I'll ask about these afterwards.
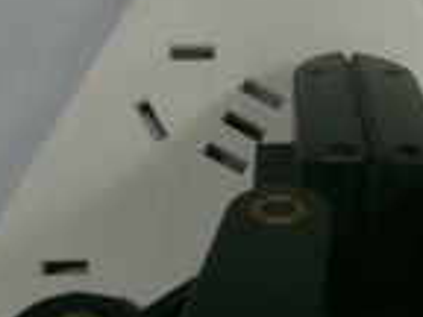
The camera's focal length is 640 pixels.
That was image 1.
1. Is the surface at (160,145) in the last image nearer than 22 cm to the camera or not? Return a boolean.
True
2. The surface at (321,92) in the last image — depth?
Estimated at 9.2 cm.
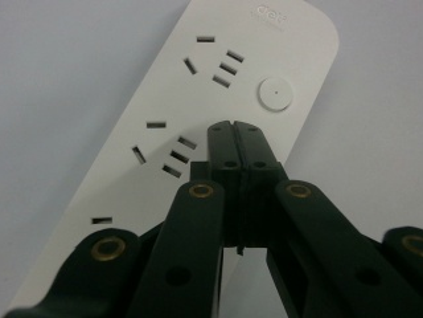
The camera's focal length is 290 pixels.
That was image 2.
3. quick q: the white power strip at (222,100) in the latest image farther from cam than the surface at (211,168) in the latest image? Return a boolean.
True
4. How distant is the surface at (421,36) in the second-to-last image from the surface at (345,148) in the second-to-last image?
Roughly 4.0 cm in a straight line.
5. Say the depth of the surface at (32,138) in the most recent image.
14.1 cm from the camera.
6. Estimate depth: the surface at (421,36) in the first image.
11.0 cm.
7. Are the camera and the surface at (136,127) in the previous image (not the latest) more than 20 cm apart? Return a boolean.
False
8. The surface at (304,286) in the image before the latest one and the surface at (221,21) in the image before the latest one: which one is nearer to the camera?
Looks like the surface at (304,286) in the image before the latest one.
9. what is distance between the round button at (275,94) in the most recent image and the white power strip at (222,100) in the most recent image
My estimate is 2.2 cm.
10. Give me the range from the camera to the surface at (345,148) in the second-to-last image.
I'd say 8.2 cm.
